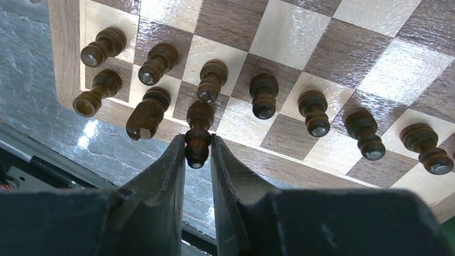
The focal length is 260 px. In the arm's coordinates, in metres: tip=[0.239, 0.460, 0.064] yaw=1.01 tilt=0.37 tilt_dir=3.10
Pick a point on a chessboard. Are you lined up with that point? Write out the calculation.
Chessboard: pixel (348, 27)
Where the gripper would land: (197, 140)
Error right in the image ≈ 0.069 m
Error up in the image ≈ 0.061 m
Image right, in the arm's axes = (cos(yaw), sin(yaw)) = (cos(1.01), sin(1.01)) = (0.532, 0.847)
Image up, in the arm's axes = (-sin(yaw), cos(yaw)) = (-0.847, 0.532)
Move = error right * image right + error up * image up = 0.069 * (0.532, 0.847) + 0.061 * (-0.847, 0.532) = (-0.015, 0.091) m
New position = tip + move = (0.239, 0.460) + (-0.015, 0.091) = (0.224, 0.551) m
Distance to move = sqrt((-0.015)^2 + 0.091^2) = 0.092 m
Lined up (within 0.02 m)? 0.092 >= 0.02, so no
